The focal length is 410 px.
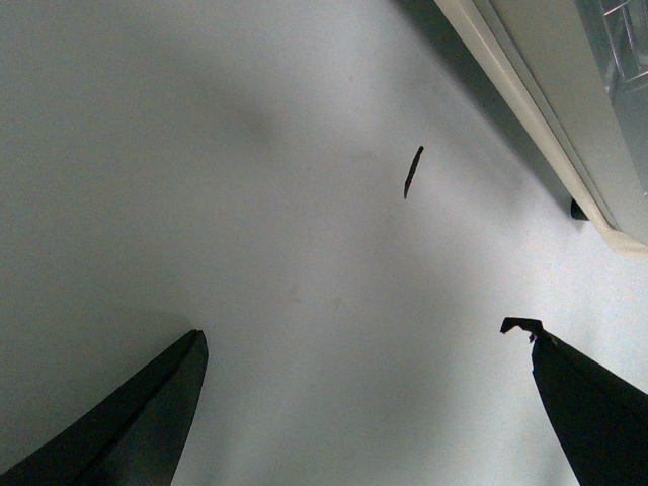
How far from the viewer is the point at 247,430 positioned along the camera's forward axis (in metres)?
0.11

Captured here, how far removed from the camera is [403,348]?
0.534ft

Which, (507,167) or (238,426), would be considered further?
(507,167)

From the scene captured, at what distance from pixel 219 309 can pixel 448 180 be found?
0.382 ft

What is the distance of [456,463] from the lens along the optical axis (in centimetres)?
19.6

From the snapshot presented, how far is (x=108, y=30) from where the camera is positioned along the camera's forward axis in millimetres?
85

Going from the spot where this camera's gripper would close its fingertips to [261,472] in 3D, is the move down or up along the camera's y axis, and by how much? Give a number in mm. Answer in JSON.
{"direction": "down", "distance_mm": 44}

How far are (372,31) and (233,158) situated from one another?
7.2cm

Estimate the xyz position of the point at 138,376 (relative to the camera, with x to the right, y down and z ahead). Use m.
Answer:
(-0.036, 0.025, 0.079)

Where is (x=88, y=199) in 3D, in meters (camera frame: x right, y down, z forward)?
(-0.050, -0.010, 0.086)

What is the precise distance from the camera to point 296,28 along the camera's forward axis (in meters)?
0.12

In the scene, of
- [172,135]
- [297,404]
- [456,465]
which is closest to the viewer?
[172,135]

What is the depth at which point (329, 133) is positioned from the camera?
12.8 centimetres

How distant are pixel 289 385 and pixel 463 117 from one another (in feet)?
0.45

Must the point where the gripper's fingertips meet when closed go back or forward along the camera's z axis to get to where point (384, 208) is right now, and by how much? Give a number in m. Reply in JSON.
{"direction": "forward", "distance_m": 0.046}

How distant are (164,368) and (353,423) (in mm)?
86

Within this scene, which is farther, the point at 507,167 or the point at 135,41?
the point at 507,167

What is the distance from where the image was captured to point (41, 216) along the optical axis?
8.1 centimetres

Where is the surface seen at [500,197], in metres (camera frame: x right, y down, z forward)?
(0.094, -0.027, 0.214)

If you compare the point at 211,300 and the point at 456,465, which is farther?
the point at 456,465

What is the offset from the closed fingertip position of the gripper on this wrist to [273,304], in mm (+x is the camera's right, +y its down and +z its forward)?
(-23, -5, 16)

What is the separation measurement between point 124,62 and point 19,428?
0.08 meters

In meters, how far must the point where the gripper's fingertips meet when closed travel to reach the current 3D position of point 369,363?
0.05

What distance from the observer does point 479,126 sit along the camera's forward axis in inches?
7.53

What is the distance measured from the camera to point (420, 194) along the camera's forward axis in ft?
0.53

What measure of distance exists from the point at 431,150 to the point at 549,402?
0.347ft

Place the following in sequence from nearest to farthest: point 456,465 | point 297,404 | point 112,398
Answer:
point 112,398
point 297,404
point 456,465
